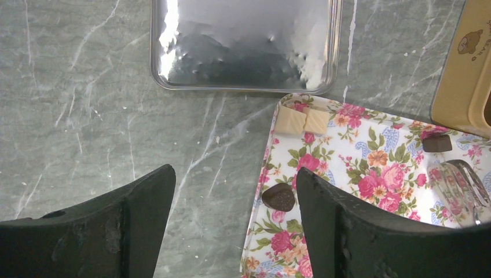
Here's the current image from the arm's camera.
Determine whether the chocolate seen at column 278, row 198 is within 9 cm of the end-effector fingertips. (yes/no) no
What lateral offset separates the shiny tin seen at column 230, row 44 from the gripper's fingertips (centimetres)? Digits only. Count right as positive. -0.9
How far ahead of your fingertips is the shiny tin, counting only the way the gripper faces (centimetres)? Digits only. 15.0
how far left or right do the fingers have to go to be in line with the floral tray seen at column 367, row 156
Report lengths in centimetres. Digits only. Positive means right. +14.6
